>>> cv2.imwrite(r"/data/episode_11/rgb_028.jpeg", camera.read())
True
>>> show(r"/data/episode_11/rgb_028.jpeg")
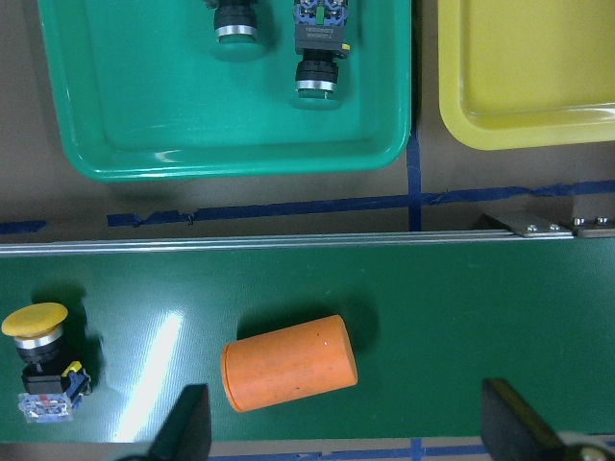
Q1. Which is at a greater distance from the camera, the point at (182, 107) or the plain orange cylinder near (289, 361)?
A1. The point at (182, 107), I'd say.

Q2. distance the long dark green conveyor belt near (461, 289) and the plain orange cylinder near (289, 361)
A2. About 0.123 m, straight-line.

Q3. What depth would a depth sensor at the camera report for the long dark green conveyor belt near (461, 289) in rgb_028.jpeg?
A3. Approximately 0.299 m.

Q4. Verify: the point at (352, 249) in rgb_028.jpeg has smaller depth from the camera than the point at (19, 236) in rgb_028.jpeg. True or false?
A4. True.

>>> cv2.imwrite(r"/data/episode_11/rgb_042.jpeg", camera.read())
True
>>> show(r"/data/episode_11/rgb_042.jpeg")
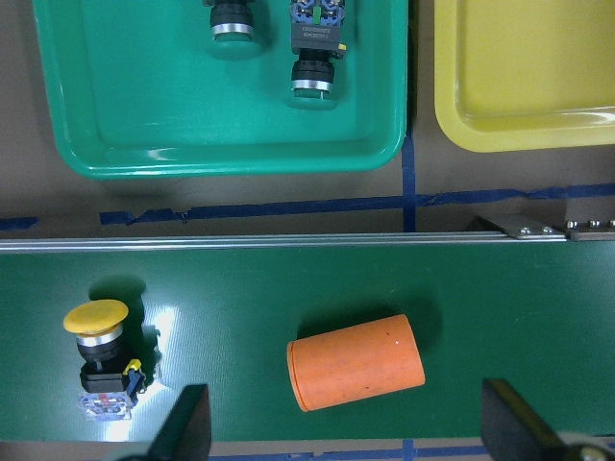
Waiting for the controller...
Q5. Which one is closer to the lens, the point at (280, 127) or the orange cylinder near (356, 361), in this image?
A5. That would be the orange cylinder near (356, 361).

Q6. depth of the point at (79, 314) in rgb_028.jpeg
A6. The camera is 0.310 m from the point at (79, 314) in rgb_028.jpeg.

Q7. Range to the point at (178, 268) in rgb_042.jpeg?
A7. Approximately 0.299 m.

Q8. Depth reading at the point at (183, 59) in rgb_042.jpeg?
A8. Roughly 0.327 m from the viewpoint.

